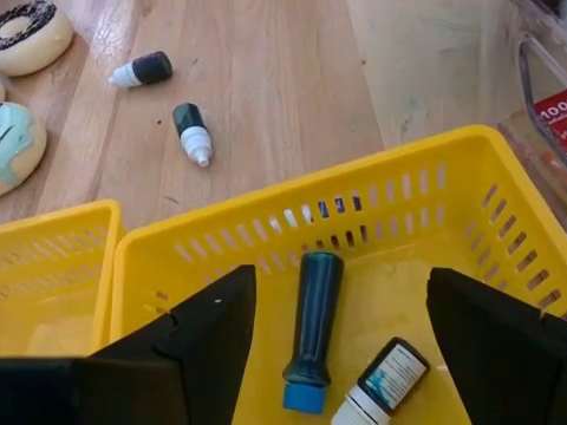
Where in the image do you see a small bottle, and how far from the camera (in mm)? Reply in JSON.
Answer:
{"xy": [382, 380], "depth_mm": 139}

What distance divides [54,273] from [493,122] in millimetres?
248

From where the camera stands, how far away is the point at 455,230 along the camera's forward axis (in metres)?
0.171

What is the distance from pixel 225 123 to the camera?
260mm

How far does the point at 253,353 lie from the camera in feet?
0.567

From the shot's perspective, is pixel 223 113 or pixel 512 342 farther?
pixel 223 113

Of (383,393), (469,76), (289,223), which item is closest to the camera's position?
(383,393)

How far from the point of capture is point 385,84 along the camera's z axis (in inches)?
9.35

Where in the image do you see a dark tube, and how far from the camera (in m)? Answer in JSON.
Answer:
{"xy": [310, 327], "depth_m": 0.157}

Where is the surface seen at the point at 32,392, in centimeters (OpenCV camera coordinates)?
(-2.4, 1.7, 3.7)

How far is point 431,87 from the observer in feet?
0.742

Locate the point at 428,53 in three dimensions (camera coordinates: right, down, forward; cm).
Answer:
(9.3, -10.2, 24.1)

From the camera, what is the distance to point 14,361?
0.037 meters

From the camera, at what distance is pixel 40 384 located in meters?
0.036

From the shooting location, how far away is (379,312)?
16.6 centimetres

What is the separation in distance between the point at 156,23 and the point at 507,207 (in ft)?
1.115

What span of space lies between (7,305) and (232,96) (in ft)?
0.619

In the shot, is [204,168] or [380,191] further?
[204,168]

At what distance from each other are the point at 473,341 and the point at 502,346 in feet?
0.034
